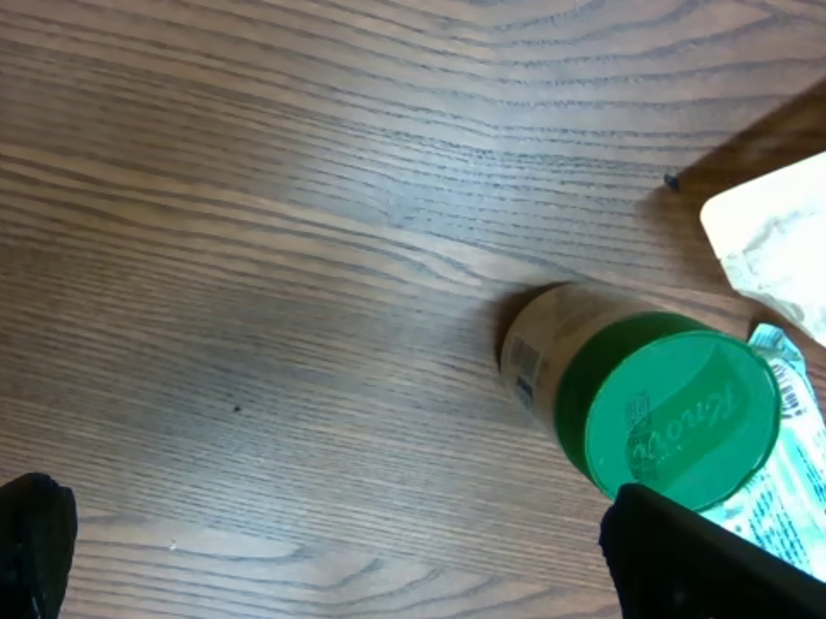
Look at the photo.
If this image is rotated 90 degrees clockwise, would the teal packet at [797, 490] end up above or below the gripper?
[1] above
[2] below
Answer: 2
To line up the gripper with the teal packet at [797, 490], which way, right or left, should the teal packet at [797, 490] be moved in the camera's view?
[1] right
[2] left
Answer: 2
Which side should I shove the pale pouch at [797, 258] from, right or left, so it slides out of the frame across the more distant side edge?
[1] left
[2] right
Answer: 2
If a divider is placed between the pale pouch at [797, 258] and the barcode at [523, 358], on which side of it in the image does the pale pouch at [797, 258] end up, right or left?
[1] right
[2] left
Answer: 1
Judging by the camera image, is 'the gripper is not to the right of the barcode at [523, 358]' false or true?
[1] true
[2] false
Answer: 1
